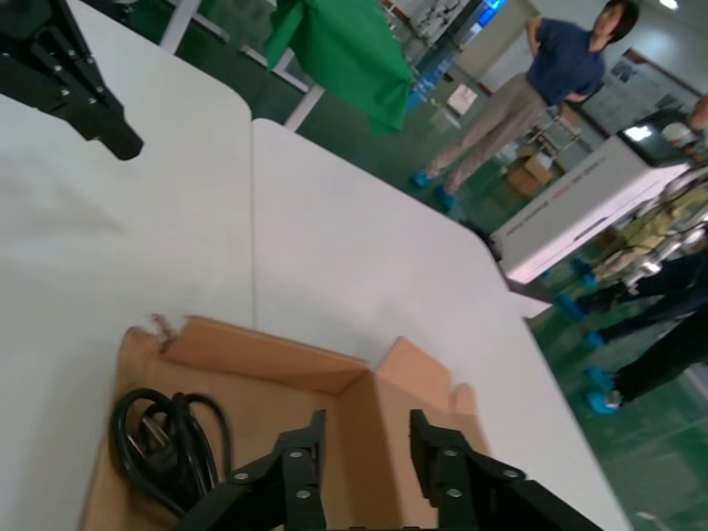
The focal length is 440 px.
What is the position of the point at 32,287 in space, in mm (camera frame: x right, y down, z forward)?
(-228, 14, 303)

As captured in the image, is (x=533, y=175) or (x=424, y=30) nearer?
(x=533, y=175)

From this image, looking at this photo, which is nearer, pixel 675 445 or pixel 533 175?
pixel 675 445

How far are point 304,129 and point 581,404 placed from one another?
1.920 m

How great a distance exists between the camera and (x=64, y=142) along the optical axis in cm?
39.9

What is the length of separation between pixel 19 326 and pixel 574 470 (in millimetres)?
644

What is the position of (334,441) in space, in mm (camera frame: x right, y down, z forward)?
(-18, 151, 376)

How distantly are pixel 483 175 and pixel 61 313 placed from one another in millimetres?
3713

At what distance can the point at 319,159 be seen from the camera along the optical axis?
0.689 m

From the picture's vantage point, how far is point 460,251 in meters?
0.825

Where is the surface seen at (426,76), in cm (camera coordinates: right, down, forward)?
(69.0, -186.3, 421.0)

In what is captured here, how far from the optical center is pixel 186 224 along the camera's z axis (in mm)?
429

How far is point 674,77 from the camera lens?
4032mm

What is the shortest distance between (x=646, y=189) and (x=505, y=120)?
3.073ft

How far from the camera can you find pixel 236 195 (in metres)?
0.504

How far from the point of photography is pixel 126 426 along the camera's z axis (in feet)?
0.888

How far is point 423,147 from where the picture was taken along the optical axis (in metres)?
3.164

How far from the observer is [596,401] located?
219.6cm

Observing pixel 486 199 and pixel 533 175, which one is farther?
pixel 533 175

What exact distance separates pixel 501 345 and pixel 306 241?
0.364 metres

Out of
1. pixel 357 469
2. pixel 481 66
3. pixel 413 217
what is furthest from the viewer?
pixel 481 66

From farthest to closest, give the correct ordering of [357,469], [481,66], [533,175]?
[481,66]
[533,175]
[357,469]

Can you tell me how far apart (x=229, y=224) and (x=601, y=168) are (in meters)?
1.795
